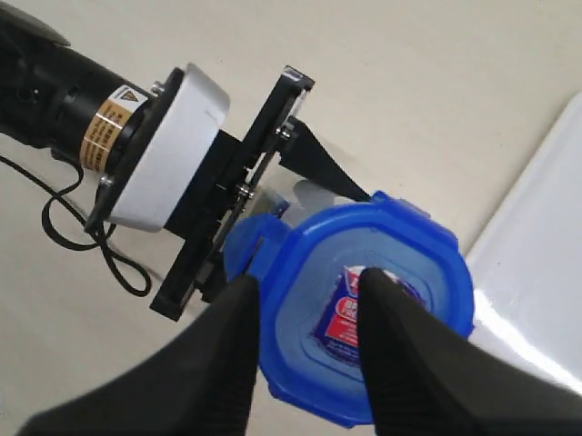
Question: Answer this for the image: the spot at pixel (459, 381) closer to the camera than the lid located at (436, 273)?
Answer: yes

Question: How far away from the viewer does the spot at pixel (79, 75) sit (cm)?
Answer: around 24.5 cm

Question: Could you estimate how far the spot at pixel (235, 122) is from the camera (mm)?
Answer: around 380 mm

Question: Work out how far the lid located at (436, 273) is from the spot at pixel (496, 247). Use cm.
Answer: around 20.3 cm

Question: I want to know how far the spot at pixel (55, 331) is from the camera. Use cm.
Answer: around 37.0 cm

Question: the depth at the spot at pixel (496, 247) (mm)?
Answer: around 329 mm

